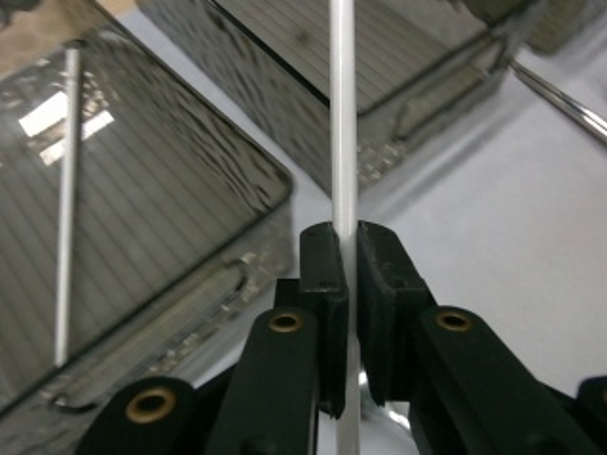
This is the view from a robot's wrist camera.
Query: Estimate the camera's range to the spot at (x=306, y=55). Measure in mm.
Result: 298 mm
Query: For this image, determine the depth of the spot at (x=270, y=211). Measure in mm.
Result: 156 mm
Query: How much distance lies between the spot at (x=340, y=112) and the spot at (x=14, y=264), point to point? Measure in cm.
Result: 22.2 cm
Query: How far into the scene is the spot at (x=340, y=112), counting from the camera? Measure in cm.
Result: 9.4 cm
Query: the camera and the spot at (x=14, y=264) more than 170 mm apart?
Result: Yes
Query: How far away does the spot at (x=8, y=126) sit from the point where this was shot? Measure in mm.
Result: 276 mm
